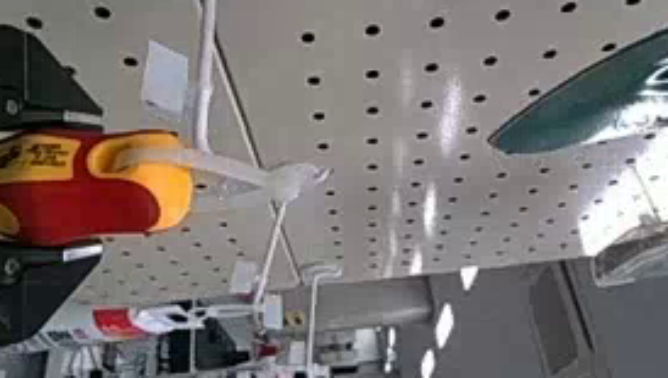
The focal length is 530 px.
Find the difference in distance from the camera, the spot at pixel column 432, row 81 versus the white hook near column 210, row 28. Roughly is fine. The spot at pixel column 432, row 81 is farther by 109 mm.
Give me the direct distance from the white hook near column 210, row 28 to the spot at pixel column 206, row 96. Roughly is fine. About 25 mm.
Tell me: the spot at pixel column 644, row 28 or the spot at pixel column 398, row 371, which is nearer the camera? The spot at pixel column 644, row 28 is in front.
Given the spot at pixel column 127, row 106 and the spot at pixel column 530, row 254, return the one closer to the camera. It's the spot at pixel column 127, row 106.
Determine whether the spot at pixel column 101, row 103 or the spot at pixel column 206, row 96 is closer to the camera. It looks like the spot at pixel column 206, row 96 is nearer.
dist the spot at pixel column 530, row 254 to the spot at pixel column 398, row 371? Roughly is fine. I get 4303 mm.
